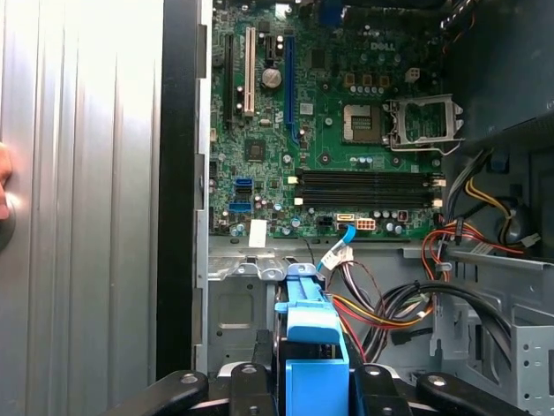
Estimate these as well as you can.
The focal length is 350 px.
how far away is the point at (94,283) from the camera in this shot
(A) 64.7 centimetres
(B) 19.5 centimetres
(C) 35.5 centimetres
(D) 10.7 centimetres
C
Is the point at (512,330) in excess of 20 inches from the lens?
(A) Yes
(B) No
B
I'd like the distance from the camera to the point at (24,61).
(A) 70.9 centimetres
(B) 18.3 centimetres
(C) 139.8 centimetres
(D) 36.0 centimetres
D
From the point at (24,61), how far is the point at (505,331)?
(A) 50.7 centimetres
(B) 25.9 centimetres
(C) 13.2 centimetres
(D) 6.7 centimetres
A
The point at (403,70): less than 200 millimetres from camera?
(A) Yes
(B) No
B
